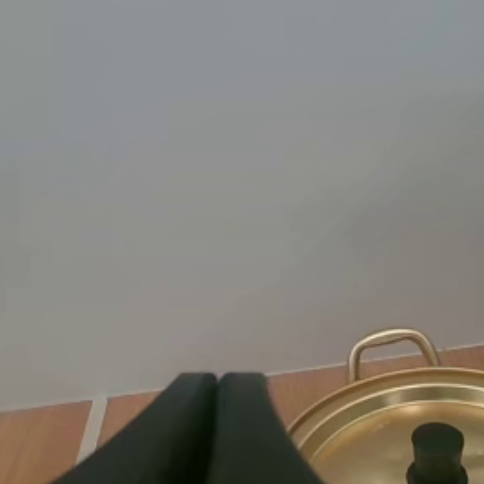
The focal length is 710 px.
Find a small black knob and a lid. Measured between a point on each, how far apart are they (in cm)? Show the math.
Small black knob: at (435, 477), depth ~ 30.9 cm
Lid: at (479, 472), depth ~ 32.0 cm
Gap in the image plane ~ 2.2 cm
Depth gap = 32.0 - 30.9 = 1.1 cm
Total distance = sqrt(gap in the image plane**2 + depth gap**2) = sqrt(2.2**2 + 1.1**2) = 2.5 cm
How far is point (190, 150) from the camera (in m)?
0.452
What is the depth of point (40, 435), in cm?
50.3
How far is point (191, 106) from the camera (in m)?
0.439
